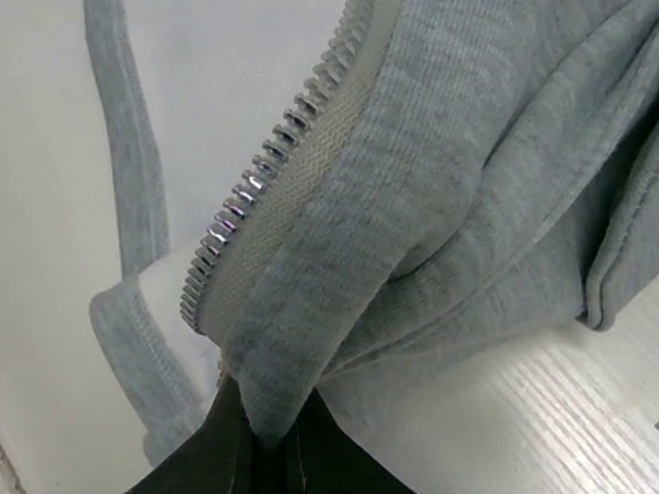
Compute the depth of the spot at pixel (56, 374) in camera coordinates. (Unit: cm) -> 29 cm
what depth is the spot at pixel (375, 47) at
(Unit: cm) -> 10 cm
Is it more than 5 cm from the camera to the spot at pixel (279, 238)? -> Yes
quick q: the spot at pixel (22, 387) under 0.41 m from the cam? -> Yes
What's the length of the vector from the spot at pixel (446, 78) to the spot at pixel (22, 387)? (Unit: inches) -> 11 in
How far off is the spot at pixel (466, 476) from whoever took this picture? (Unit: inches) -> 9 in
